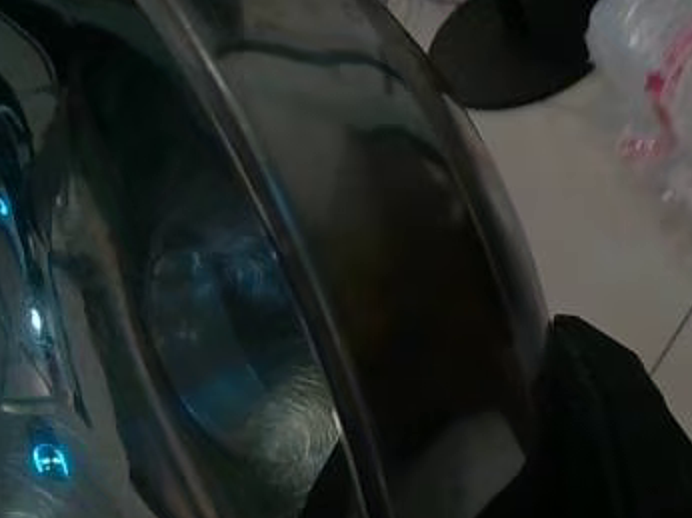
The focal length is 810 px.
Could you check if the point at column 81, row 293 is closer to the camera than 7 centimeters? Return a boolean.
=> False
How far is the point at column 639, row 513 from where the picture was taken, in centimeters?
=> About 6.6 centimeters.
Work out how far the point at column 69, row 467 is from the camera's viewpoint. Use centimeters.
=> About 18.1 centimeters.
